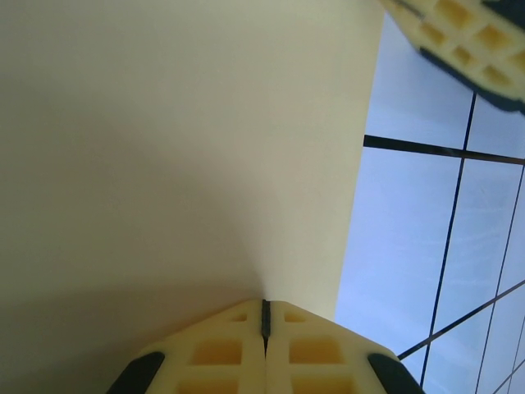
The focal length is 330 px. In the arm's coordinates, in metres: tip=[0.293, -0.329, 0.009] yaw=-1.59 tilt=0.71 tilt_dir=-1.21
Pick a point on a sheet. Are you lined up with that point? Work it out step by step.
Sheet: pixel (165, 148)
Where the gripper would land if it went straight down: (261, 313)
Error right in the picture ~ -0.026 m
Error up in the picture ~ 0.049 m
Picture right, in the arm's axes = (cos(yaw), sin(yaw)) = (cos(-1.59), sin(-1.59)) = (-0.019, -1.000)
Picture up, in the arm's axes = (-sin(yaw), cos(yaw)) = (1.000, -0.019)
Move = error right * picture right + error up * picture up = -0.026 * (-0.019, -1.000) + 0.049 * (1.000, -0.019) = (0.049, 0.025) m
Goal = tip + move = (0.293, -0.329) + (0.049, 0.025) = (0.342, -0.304) m
Distance to move = sqrt(0.049**2 + 0.025**2) = 0.055 m
Lined up (within 0.02 m)? 0.055 >= 0.02, so no
